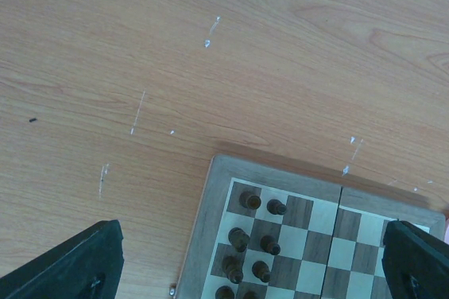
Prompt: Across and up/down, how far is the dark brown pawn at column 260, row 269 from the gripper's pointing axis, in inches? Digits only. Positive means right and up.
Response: [0.3, -7.0]

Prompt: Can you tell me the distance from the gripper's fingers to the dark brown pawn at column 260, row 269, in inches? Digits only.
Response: 9.0

